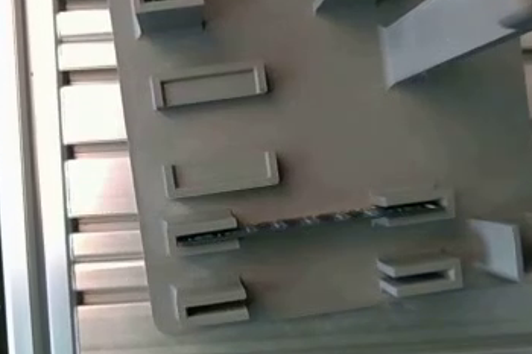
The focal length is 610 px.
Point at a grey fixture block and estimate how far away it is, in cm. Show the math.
Pixel: (216, 84)
Edge pixels: (153, 94), (265, 75)
Size in pixels = √((265 - 153)² + (94 - 75)²) = 114 px
Actual size ≈ 5.8 cm
Depth = focal length × actual size / size in pixels = 610 × 5.8 / 114 = 31.0 cm
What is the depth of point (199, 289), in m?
0.312
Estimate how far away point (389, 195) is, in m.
0.305
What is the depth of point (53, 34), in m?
0.324
